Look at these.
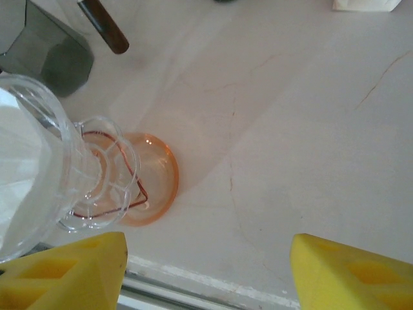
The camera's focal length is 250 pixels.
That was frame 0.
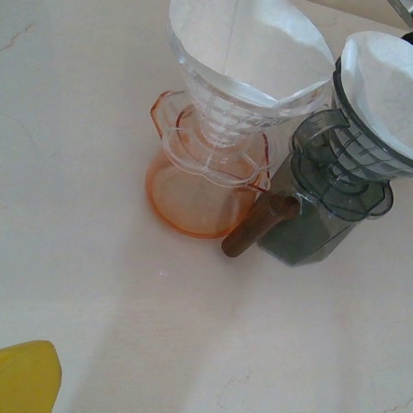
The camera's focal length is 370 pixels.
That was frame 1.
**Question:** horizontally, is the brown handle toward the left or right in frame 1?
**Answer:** right

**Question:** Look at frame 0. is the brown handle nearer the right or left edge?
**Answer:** left

